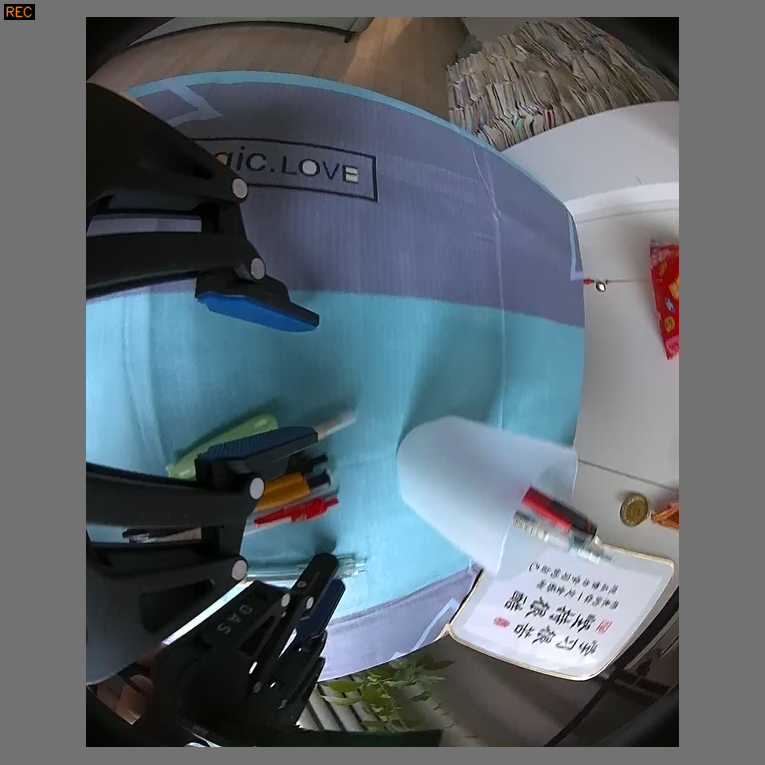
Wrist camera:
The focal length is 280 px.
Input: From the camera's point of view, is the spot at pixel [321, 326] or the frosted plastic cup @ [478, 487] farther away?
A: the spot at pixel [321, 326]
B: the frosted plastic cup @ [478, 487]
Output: A
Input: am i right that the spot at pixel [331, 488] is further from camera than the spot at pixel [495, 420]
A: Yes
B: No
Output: B
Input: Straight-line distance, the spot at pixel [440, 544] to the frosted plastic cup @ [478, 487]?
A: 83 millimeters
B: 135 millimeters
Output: B
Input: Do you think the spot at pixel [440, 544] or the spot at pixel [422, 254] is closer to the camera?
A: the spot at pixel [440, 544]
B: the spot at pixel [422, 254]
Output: B
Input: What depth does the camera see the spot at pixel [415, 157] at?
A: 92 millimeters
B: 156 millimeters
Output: B
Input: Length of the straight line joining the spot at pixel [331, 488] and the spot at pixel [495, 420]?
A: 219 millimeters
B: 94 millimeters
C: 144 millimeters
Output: C
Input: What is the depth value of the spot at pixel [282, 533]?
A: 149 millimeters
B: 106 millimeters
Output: A
